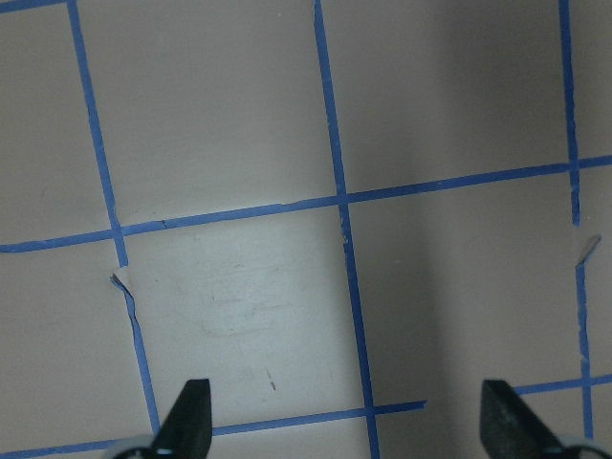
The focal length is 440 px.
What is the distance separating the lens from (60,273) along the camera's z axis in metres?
0.479

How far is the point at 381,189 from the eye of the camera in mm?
464

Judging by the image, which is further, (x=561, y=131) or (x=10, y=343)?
(x=10, y=343)

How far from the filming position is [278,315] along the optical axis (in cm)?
48.4

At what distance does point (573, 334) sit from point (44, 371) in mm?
587

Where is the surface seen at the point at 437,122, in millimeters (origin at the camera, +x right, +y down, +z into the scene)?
(132, -111, 453)

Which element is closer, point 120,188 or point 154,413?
point 120,188

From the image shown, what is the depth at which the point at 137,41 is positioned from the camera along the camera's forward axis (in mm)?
444

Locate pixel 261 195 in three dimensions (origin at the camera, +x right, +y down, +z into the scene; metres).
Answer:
(-0.049, -0.038, 0.465)

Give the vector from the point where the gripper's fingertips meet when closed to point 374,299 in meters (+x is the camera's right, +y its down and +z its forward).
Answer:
(0.059, 0.017, 0.321)

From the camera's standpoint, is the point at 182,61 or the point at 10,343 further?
the point at 10,343

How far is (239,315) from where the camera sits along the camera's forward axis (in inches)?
19.07

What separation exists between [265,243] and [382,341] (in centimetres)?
16.8

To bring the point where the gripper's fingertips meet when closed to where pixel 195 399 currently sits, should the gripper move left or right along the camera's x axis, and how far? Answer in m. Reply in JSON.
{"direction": "left", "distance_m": 0.046}

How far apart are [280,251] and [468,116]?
0.783 ft

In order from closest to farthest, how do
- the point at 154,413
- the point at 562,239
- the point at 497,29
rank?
the point at 497,29, the point at 562,239, the point at 154,413

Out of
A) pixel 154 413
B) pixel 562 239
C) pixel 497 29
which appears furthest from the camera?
pixel 154 413

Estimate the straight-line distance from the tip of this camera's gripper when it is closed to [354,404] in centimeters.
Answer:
36.7

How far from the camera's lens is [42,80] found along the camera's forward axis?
0.450 metres

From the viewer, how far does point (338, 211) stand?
467mm

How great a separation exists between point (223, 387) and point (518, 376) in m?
0.329

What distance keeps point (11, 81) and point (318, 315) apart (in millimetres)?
399

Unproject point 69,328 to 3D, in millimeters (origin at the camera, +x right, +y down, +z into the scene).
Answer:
(-264, 107, 488)

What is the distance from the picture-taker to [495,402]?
0.134m

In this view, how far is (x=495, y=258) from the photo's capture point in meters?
0.473

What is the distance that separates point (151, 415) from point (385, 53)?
0.468 meters

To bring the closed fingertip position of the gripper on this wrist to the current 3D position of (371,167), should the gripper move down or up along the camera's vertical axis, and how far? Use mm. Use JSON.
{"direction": "up", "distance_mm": 123}
